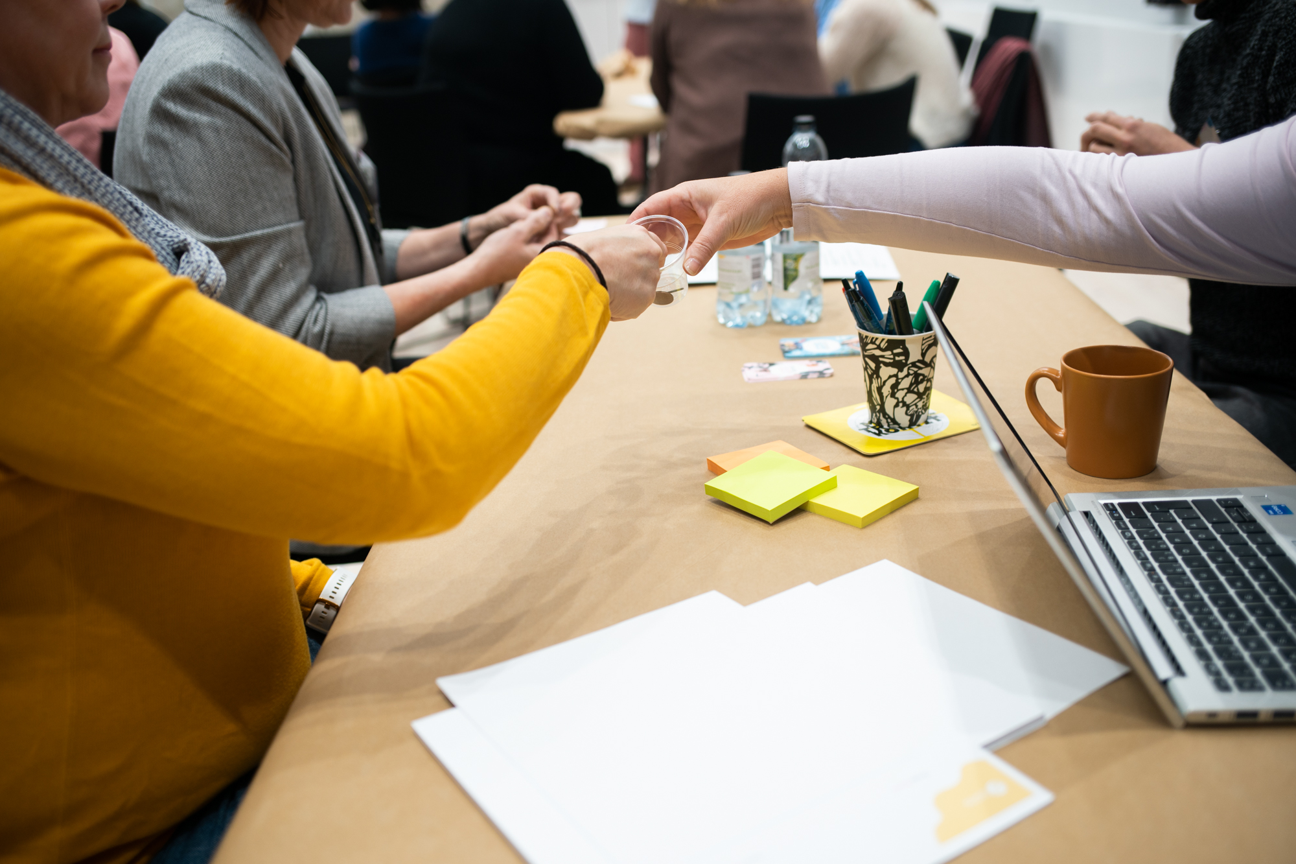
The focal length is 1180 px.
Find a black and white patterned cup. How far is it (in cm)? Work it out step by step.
Location: (898, 378)
Endpoints: (897, 336), (898, 428)
Size in pixels = √((898 - 897)² + (428 - 336)²) = 92 px
Physical size ≈ 8.1 cm
Depth = focal length × physical size / size in pixels = 1180 × 8.1 / 92 = 103.9 cm
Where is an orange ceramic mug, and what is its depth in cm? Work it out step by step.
Location: (1108, 408)
Endpoints: (1105, 345), (1109, 478)
Size in pixels = √((1109 - 1105)² + (478 - 345)²) = 133 px
Physical size ≈ 10.6 cm
Depth = focal length × physical size / size in pixels = 1180 × 10.6 / 133 = 94.0 cm
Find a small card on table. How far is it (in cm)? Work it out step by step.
Location: (785, 371)
Endpoints: (742, 374), (831, 369)
Size in pixels = √((831 - 742)² + (374 - 369)²) = 89 px
Physical size ≈ 9.2 cm
Depth = focal length × physical size / size in pixels = 1180 × 9.2 / 89 = 122.0 cm
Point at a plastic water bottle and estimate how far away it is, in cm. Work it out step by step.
Location: (796, 280)
Endpoints: (790, 229), (798, 323)
Size in pixels = √((798 - 790)² + (323 - 229)²) = 94 px
Physical size ≈ 11.0 cm
Depth = focal length × physical size / size in pixels = 1180 × 11.0 / 94 = 138.1 cm
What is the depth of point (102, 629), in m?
0.811
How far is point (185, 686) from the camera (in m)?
0.850
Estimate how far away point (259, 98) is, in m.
1.267
